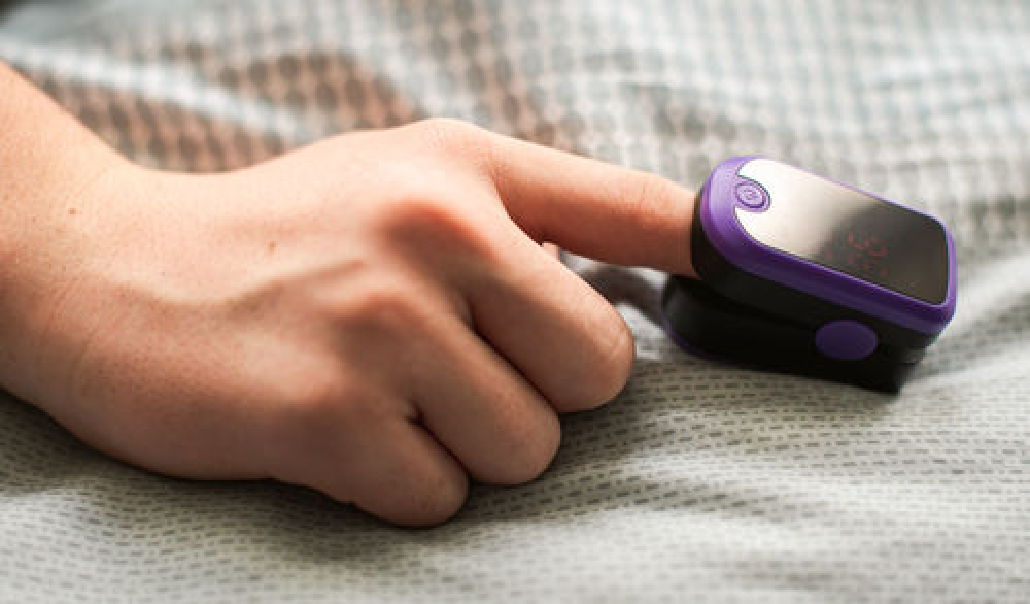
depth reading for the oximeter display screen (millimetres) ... 260
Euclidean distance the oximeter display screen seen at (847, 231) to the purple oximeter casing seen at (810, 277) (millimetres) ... 16
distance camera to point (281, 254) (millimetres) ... 245
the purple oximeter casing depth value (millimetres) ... 251
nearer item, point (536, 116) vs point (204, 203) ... point (204, 203)
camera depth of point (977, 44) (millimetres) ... 326
